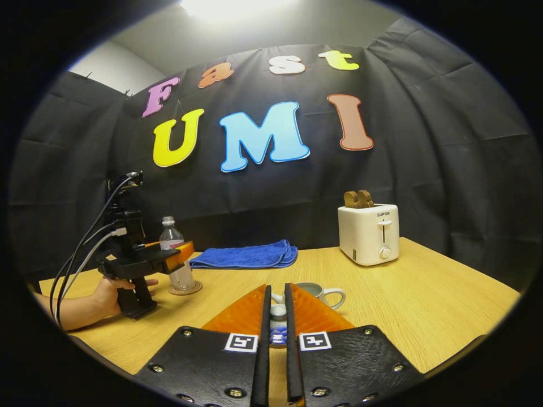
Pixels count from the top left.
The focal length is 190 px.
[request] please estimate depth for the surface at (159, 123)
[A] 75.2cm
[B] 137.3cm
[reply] [A]
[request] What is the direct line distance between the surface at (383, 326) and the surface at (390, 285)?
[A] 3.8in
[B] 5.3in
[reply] [B]
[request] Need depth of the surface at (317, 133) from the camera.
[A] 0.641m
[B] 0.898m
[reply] [A]
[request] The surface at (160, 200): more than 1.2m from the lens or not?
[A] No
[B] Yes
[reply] [A]
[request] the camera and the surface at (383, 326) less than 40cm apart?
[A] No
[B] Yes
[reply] [B]
